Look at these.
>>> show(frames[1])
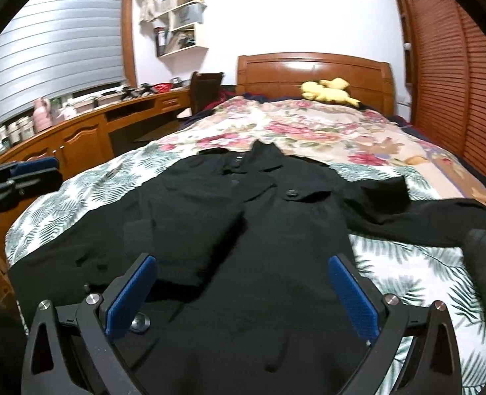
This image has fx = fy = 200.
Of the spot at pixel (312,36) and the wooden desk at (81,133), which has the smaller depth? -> That's the wooden desk at (81,133).
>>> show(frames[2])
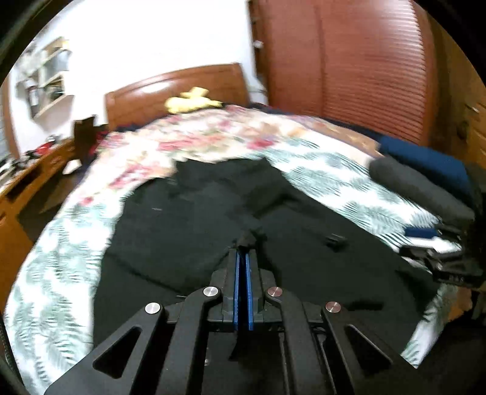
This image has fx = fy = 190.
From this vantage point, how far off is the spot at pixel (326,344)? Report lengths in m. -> Roughly 0.049 meters from the viewpoint.
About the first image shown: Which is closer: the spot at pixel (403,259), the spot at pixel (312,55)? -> The nearer one is the spot at pixel (403,259).
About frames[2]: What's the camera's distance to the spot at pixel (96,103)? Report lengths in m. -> That's 1.260 meters.
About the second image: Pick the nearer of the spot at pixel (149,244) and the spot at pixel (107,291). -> Going with the spot at pixel (107,291).
